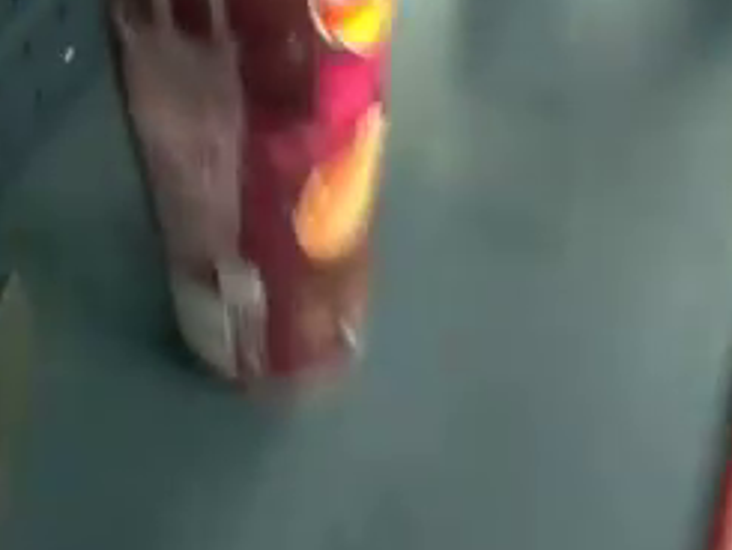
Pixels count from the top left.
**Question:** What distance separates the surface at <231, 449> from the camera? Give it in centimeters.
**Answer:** It's 32.3 cm away.

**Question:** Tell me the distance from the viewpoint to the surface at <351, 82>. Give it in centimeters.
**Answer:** The depth is 24.7 cm.

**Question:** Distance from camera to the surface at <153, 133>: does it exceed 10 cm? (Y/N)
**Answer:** Y

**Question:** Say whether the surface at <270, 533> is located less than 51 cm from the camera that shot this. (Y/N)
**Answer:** Y

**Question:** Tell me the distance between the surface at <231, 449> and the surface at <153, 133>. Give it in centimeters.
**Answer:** Roughly 11.5 cm.

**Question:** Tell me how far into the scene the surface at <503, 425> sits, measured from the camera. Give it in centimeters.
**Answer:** I'd estimate 33.0 cm.

